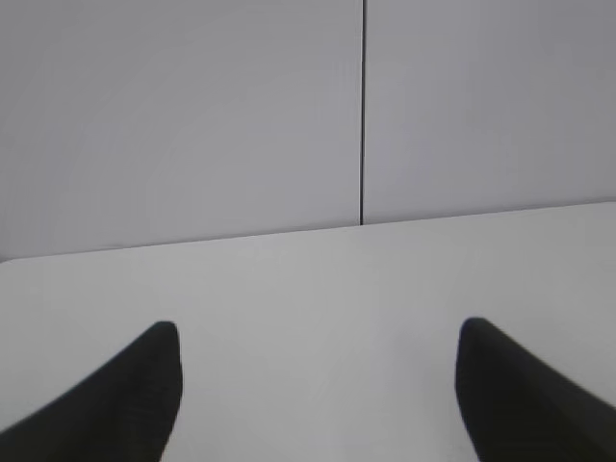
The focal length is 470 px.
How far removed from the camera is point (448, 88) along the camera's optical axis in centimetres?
47.8

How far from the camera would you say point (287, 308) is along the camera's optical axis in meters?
0.41

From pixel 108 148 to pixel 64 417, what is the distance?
18.23 inches

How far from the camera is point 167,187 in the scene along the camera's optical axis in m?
0.52

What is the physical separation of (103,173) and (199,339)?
228 mm

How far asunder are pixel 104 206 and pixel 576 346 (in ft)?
1.53

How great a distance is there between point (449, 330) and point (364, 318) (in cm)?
6.7

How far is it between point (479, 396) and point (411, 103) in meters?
0.42

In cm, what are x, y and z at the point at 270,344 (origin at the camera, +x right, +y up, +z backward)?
(-2.9, -10.1, -37.1)

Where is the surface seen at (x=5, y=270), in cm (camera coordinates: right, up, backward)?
(-31.1, -5.7, -49.0)

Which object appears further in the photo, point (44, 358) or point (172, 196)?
point (172, 196)

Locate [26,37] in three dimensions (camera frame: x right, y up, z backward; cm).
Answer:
(-25.5, 16.2, -43.2)

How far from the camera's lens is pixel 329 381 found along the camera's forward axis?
1.102 ft

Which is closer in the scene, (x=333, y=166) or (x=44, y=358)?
(x=44, y=358)

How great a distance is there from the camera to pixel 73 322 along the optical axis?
1.348 ft

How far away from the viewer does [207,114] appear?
0.48m

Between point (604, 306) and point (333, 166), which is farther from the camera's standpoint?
point (333, 166)

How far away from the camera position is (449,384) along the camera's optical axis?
1.075ft

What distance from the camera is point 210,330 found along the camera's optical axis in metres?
0.39

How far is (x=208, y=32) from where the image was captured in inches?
17.30
